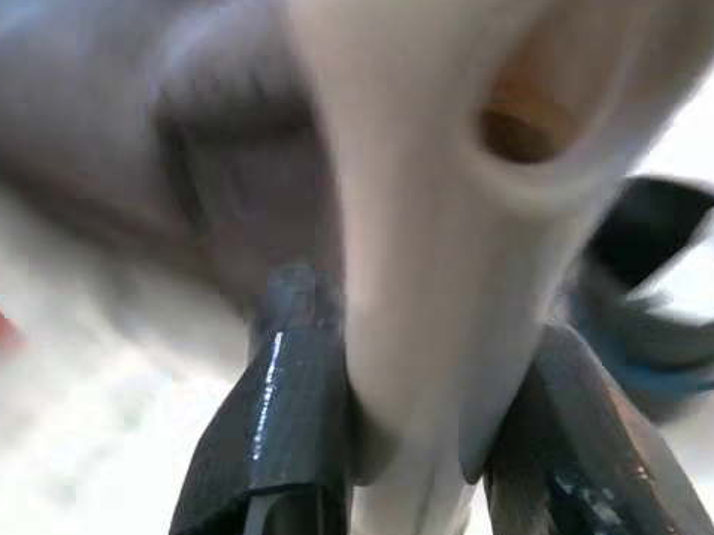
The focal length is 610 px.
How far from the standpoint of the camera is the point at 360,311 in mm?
69

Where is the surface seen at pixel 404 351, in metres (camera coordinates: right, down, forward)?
(0.005, 0.009, 0.064)

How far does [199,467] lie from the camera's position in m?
0.071

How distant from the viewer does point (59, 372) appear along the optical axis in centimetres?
96.3

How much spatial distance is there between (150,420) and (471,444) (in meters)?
0.910

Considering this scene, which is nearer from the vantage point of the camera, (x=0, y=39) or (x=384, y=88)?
(x=384, y=88)

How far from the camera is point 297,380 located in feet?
0.244

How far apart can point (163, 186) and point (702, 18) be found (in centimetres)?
82.8

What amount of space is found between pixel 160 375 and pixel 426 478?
94.3cm

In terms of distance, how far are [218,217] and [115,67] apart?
0.800ft

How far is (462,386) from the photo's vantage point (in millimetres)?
65

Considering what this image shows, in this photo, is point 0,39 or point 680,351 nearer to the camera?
point 680,351

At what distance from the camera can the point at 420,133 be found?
0.060 meters

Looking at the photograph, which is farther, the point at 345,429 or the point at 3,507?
the point at 3,507

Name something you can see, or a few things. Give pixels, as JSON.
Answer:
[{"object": "white broom handle", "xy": [436, 286]}]

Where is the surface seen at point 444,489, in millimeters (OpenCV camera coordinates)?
(12, 30, 81)

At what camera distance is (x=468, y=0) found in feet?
0.167

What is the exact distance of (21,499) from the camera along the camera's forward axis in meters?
0.837
